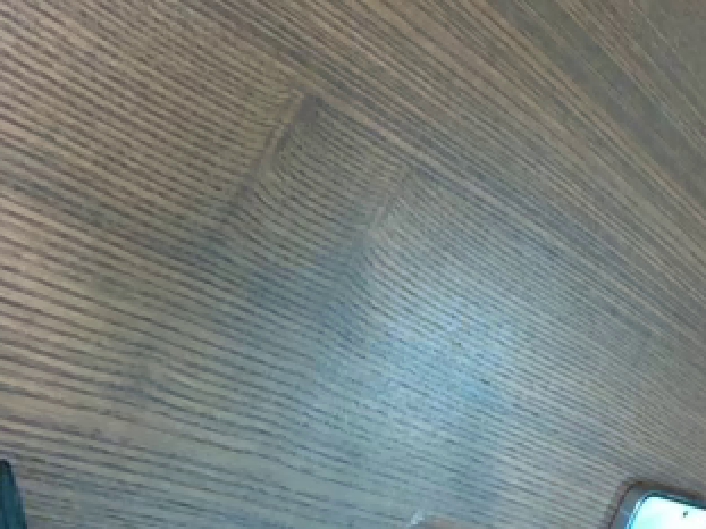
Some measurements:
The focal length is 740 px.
**0.5 m: is point (486,323) farther than that from the camera?
A. No B. Yes**
A. No

**Ranking point (650,101) and point (355,196) by distance from the camera, which comes out farther?
A. point (355,196) B. point (650,101)**
B. point (650,101)

**Would you say point (164,437) or point (500,425) is farther from the camera?
A. point (164,437) B. point (500,425)**
B. point (500,425)

**Does point (209,3) fall at a range of less than 0.07 m from the camera?
A. No B. Yes**
A. No

**How far into the scene is point (682,271), counting from the camera?
A. 0.06 m B. 0.12 m C. 0.27 m**
C. 0.27 m

